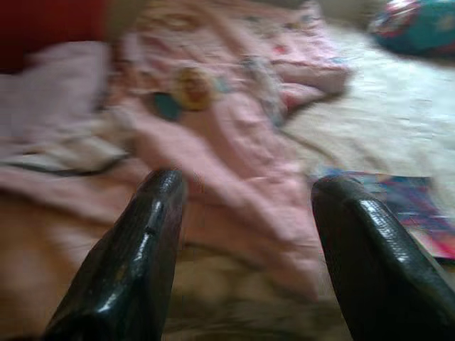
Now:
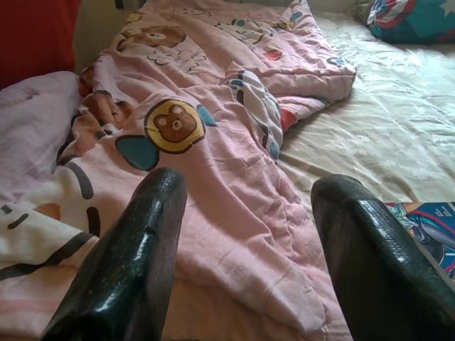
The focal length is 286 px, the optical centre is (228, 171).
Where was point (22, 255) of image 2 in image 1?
[80, 162]
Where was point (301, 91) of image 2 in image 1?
[303, 80]
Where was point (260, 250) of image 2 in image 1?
[256, 188]
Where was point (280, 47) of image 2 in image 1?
[288, 43]
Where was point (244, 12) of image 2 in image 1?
[258, 10]
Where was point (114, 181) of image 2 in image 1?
[146, 123]
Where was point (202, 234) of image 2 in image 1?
[213, 168]
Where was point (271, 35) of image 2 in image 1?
[281, 32]
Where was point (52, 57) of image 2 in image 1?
[88, 28]
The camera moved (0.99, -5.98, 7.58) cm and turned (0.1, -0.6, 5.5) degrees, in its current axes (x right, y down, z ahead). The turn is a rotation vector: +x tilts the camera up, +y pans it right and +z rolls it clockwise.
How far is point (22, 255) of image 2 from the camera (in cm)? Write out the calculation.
Match in image 1: (80, 162)
Lens distortion: small
With the camera's turn undone = (80, 162) rotated by (-0.1, 0.6, -5.5) degrees = (84, 177)
Shift in y = 177 - 255 = -78 px
Pixels from centre = 177 - 171 = 6 px
Depth = (focal length × move down - pixels from centre × move ahead) / shift = (286 × (-5.98) - 6 × 7.58) / (-78) = (-1710.28 - 45.48) / (-78) = -1755.76 / (-78) = 22.5 cm
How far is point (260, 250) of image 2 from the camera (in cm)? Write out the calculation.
Match in image 1: (256, 188)
Lens distortion: small
With the camera's turn undone = (256, 188) rotated by (-0.1, 0.6, -5.5) degrees = (261, 186)
Shift in y = 186 - 250 = -64 px
Pixels from centre = 186 - 171 = 15 px
Depth = (focal length × move down - pixels from centre × move ahead) / shift = (286 × (-5.98) - 15 × 7.58) / (-64) = (-1710.28 - 113.7) / (-64) = -1823.98 / (-64) = 28.5 cm
